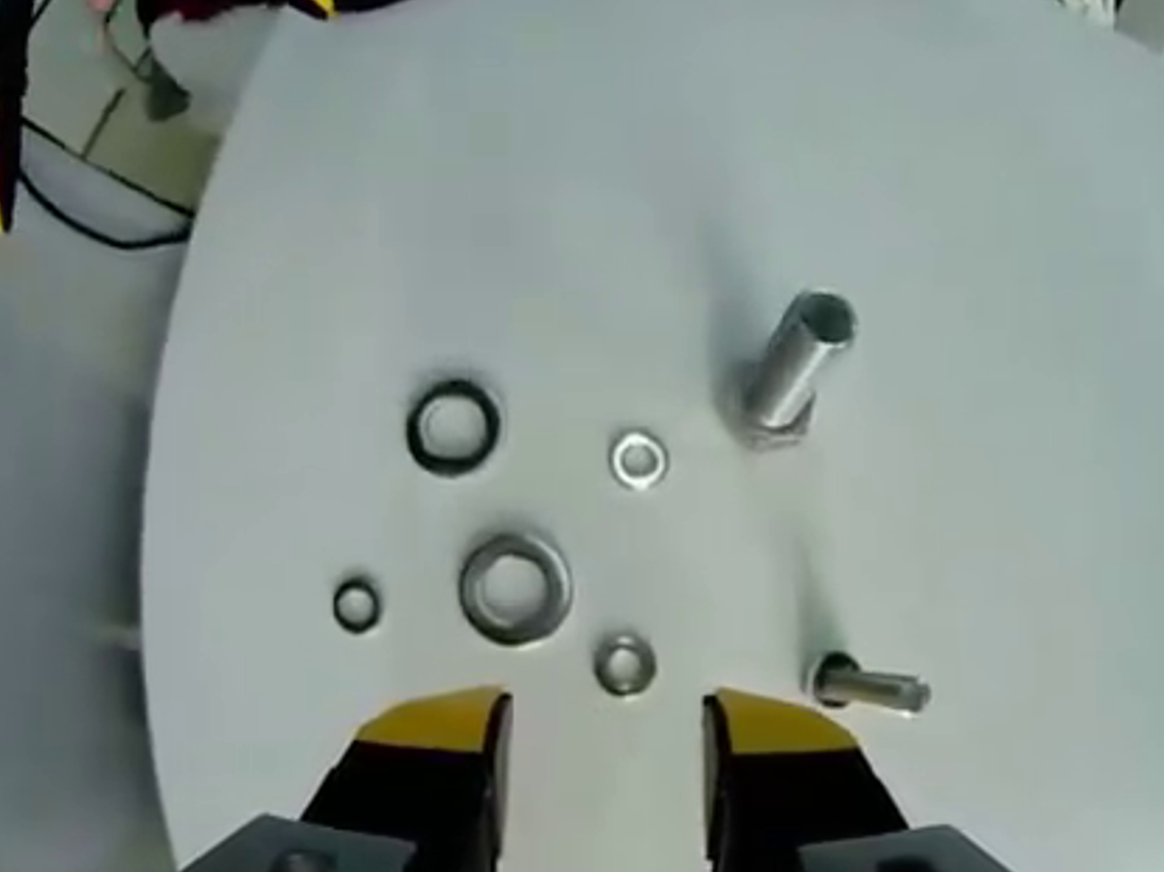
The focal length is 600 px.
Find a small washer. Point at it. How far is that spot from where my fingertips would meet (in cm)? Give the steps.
Where the fingertips would meet: at (600, 707), depth ≈ 12.5 cm
Small washer: at (455, 391), depth ≈ 20.6 cm
Forward = object depth − fingertip depth = 20.6 − 12.5 = 8.1 cm
Right of the fingertips ≈ -4.8 cm
Down from the fingertips ≈ -7.7 cm
Straight-line distance = √(forward² + right² + down²) = √(8.1² + (-4.8)² + (-7.7)²) = 12.2 cm
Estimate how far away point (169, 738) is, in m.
0.164
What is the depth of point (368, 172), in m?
0.245
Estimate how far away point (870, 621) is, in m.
0.177
